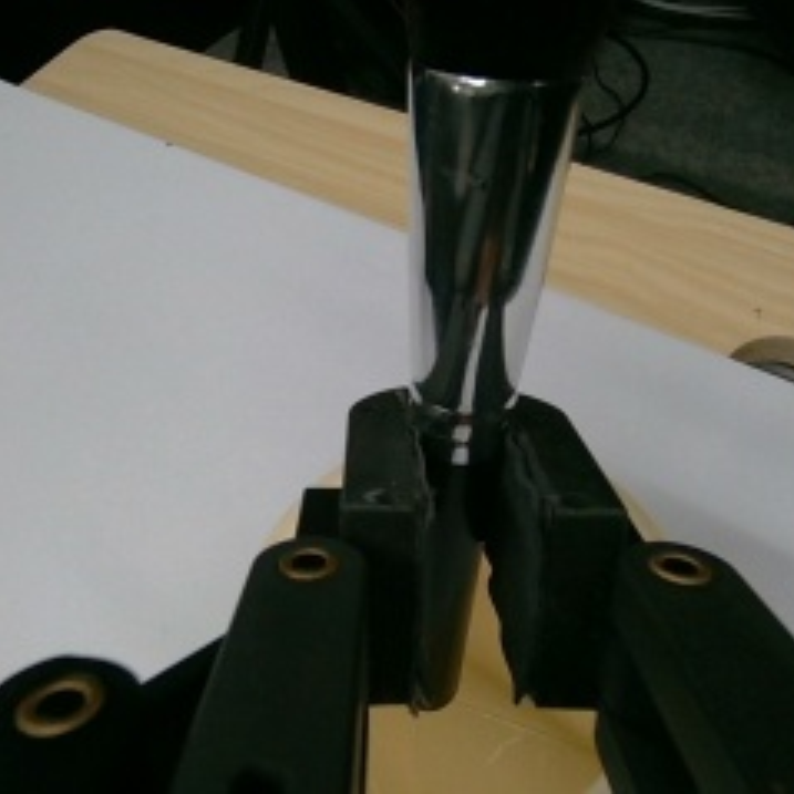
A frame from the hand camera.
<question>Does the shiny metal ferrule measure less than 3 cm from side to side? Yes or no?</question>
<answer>yes</answer>
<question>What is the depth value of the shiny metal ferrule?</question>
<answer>approx. 6.7 cm</answer>
